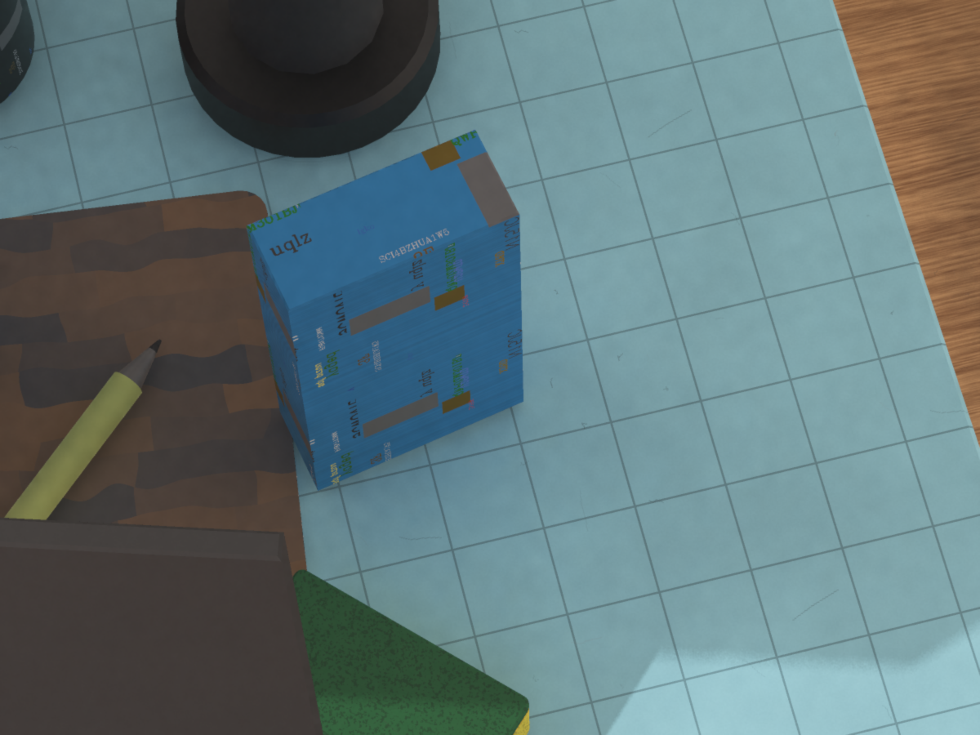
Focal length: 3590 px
Input: please estimate depth for the box at pixel (x=393, y=308)
Use feet. Number only.
Output: 4.3
Input: what is distance of the point at (x=57, y=517) to the camera
Use feet. Number only.
Output: 4.7
Input: How far is the sponge at pixel (x=394, y=674) from me, looking through this camera (feet)? Number only.
Output: 4.5
Input: How far is it from the box at pixel (x=393, y=308) over to the point at (x=363, y=52) (feet)? Number only.
Output: 0.6
Input: Measure how far the point at (x=711, y=233) and the sponge at pixel (x=394, y=674) are from each other. Use feet. Number only.
Output: 0.8
